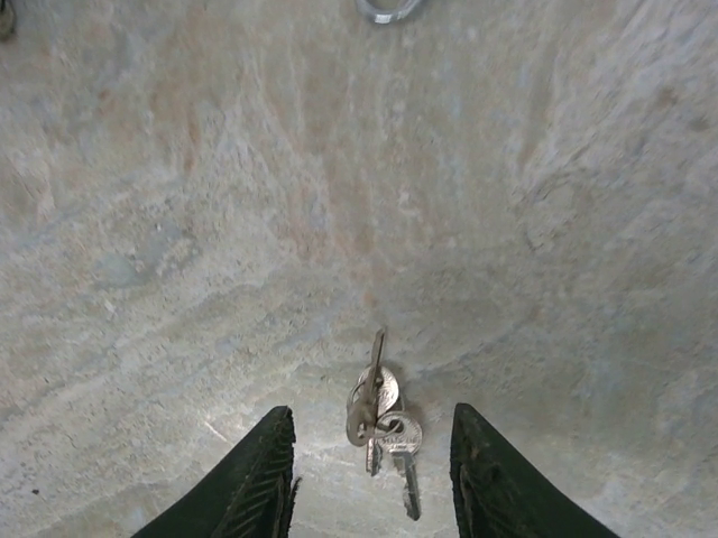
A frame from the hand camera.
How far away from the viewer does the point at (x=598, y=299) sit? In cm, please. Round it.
about 15cm
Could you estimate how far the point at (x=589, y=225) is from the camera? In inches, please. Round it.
about 6in
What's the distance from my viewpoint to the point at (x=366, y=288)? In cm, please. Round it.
about 16cm
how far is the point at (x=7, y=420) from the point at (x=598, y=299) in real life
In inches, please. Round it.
about 10in
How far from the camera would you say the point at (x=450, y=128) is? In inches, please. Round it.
about 6in
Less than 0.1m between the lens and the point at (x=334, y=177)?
no
